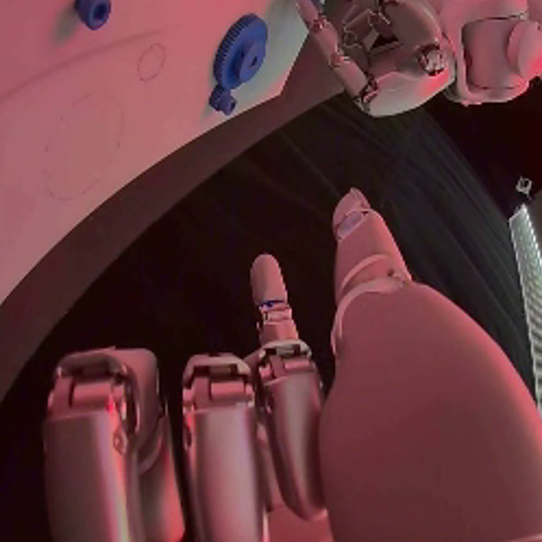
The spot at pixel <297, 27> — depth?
around 30.9 cm
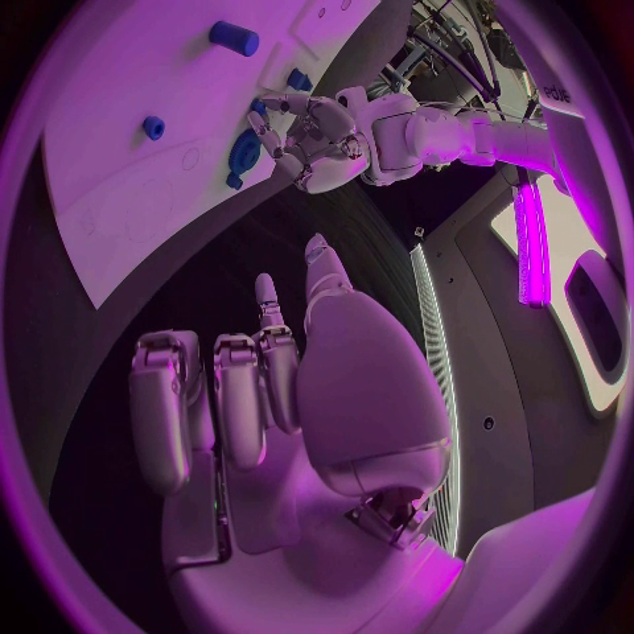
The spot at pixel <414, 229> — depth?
around 257.3 cm
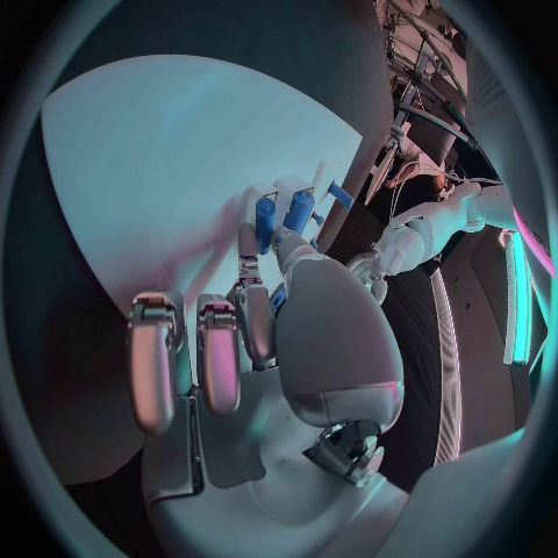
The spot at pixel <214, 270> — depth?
around 13.5 cm
